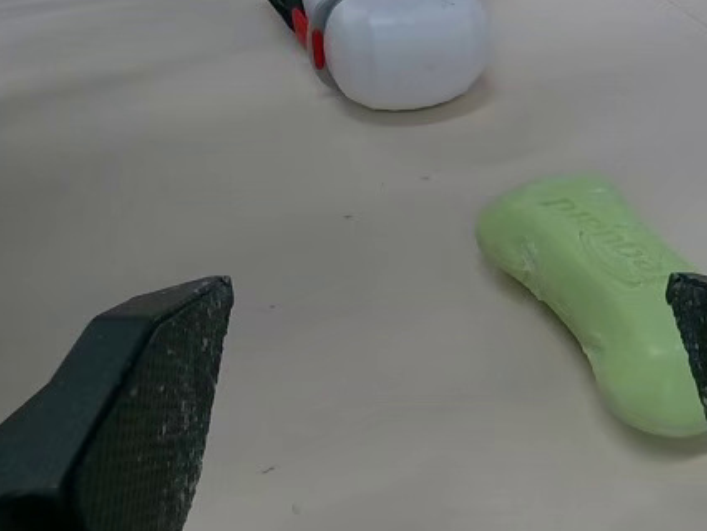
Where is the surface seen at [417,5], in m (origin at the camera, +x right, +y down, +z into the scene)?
(0.025, -0.101, 0.248)

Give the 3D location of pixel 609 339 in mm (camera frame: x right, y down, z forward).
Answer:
(63, 18, 156)

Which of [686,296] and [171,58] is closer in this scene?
[686,296]

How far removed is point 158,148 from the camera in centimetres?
26.1

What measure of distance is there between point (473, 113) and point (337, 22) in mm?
65

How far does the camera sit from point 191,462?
0.084 m

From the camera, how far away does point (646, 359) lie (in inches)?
5.79

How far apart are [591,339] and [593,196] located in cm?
4.6

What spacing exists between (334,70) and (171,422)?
0.215m

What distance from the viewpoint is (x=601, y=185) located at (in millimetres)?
190

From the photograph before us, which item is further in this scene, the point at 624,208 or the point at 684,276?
the point at 624,208

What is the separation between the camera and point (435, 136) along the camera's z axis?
253 mm

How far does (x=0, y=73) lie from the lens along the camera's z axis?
0.310 metres

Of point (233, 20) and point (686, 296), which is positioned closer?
point (686, 296)

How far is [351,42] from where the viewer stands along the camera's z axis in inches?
9.89

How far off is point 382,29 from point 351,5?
0.018m

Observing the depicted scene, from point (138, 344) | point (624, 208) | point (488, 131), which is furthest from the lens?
point (488, 131)

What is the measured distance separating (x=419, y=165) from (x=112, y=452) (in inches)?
7.61

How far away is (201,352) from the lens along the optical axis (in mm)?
91

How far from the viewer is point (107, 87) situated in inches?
11.60

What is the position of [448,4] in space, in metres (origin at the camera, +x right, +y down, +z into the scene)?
(0.037, -0.102, 0.249)

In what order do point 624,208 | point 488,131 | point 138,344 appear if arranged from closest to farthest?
point 138,344 < point 624,208 < point 488,131

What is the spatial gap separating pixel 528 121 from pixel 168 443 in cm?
21.5
